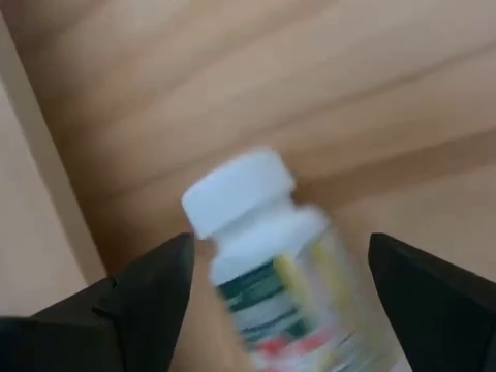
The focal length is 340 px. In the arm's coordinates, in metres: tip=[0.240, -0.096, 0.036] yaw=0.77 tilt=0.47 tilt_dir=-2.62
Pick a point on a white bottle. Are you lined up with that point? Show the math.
White bottle: pixel (252, 208)
Spot straight below the gripper: (323, 208)
Offset right in the image: about -0.012 m
Offset up in the image: about 0.012 m
Image right, in the arm's axes = (cos(yaw), sin(yaw)) = (cos(0.77), sin(0.77)) = (0.718, 0.696)
Image up, in the arm's axes = (-sin(yaw), cos(yaw)) = (-0.696, 0.718)
Move = offset right * image right + offset up * image up = -0.012 * (0.718, 0.696) + 0.012 * (-0.696, 0.718) = (-0.017, 0.000) m
New position = tip + move = (0.240, -0.096) + (-0.017, 0.000) = (0.223, -0.096) m
Distance to move = sqrt((-0.017)^2 + 0.000^2) = 0.017 m
Lined up (within 0.02 m)? 0.017 < 0.02, so yes
